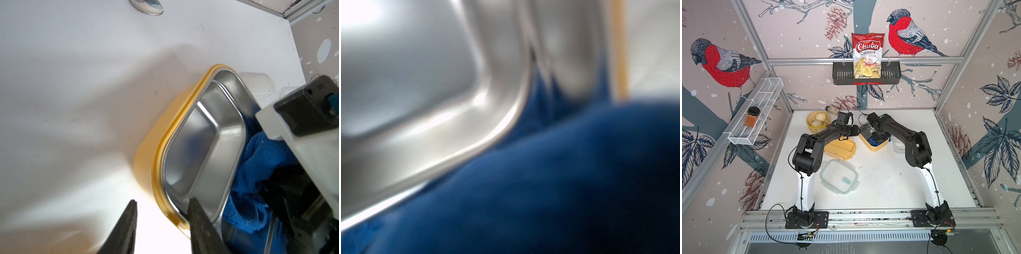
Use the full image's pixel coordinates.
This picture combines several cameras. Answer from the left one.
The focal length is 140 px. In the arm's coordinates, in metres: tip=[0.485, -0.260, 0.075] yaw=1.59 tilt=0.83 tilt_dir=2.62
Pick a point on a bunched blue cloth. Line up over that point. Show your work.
Bunched blue cloth: at (266, 158)
Where the gripper would land: (161, 205)
Gap right in the image ~ 0.105 m
Gap up in the image ~ 0.028 m
Image right, in the arm's axes = (cos(yaw), sin(yaw)) = (cos(1.59), sin(1.59)) = (-0.019, 1.000)
Image up, in the arm's axes = (-sin(yaw), cos(yaw)) = (-1.000, -0.019)
Move = gap right * image right + gap up * image up = 0.105 * (-0.019, 1.000) + 0.028 * (-1.000, -0.019) = (-0.030, 0.104) m
New position = tip + move = (0.485, -0.260) + (-0.030, 0.104) = (0.455, -0.156) m
Length of the move = sqrt((-0.030)**2 + 0.104**2) = 0.108 m
Already lined up (within 0.02 m)? 0.108 >= 0.02, so no
